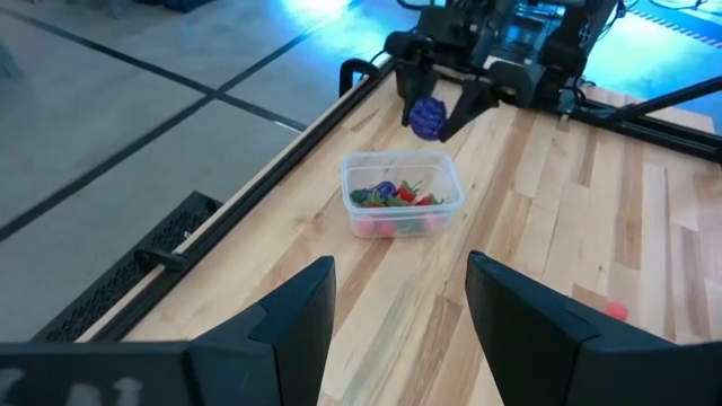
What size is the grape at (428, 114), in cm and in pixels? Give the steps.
Real size ≈ 5.3 cm
Edge pixels: (419, 137), (435, 99)
Apparent size = √((435 - 419)² + (137 - 99)²) = 41 px
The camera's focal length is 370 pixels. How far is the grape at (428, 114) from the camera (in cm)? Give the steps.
Depth = focal length × real size / apparent size = 370 × 5.3 / 41 = 47.8 cm
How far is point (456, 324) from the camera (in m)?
0.49
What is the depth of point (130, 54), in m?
2.58
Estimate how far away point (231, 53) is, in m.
2.67
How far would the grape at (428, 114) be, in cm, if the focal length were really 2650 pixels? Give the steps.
Depth = focal length × real size / apparent size = 2650 × 5.3 / 41 = 342.6 cm
